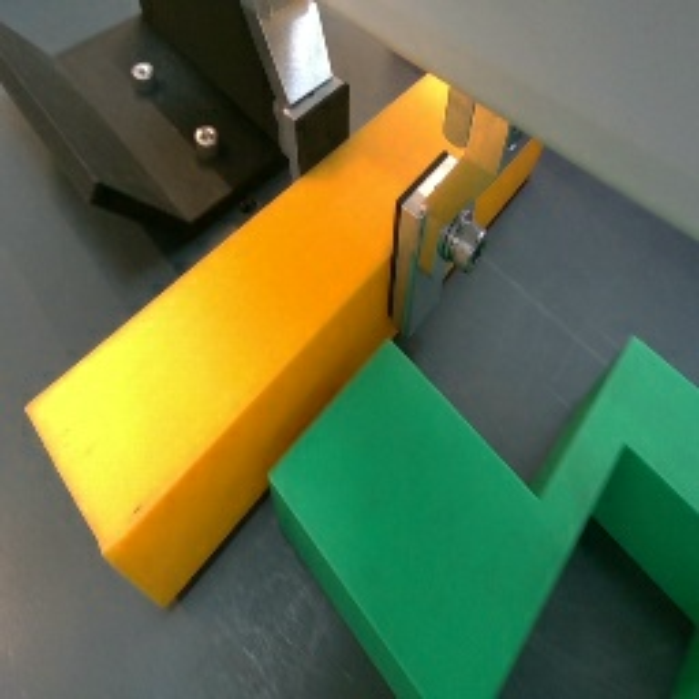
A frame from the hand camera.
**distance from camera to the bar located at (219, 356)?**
around 10.4cm

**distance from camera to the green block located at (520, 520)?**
around 10.1cm

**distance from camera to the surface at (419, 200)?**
around 10.7cm

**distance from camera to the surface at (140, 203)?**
around 14.7cm

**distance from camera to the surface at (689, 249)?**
around 18.4cm

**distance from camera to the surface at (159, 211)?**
around 15.4cm

